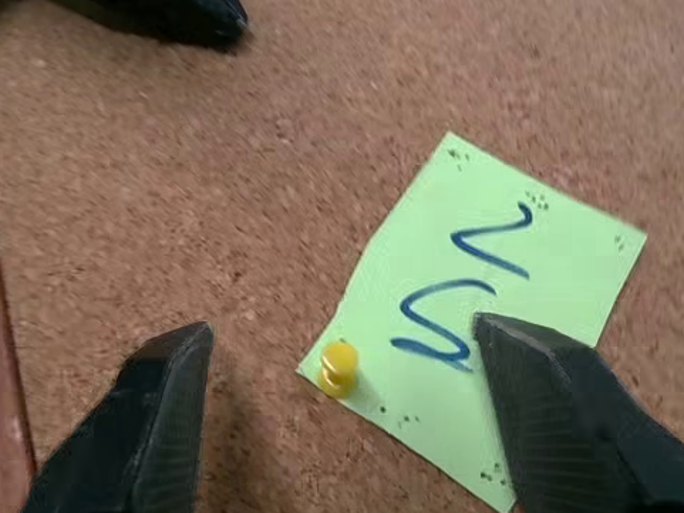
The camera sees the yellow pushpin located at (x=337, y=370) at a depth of 4.2 in.
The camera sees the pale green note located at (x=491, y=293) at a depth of 5.2 in.
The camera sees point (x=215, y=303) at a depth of 4.8 in.
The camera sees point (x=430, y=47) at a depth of 7.0 in.
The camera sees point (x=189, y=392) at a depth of 3.5 in.
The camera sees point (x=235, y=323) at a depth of 4.7 in.
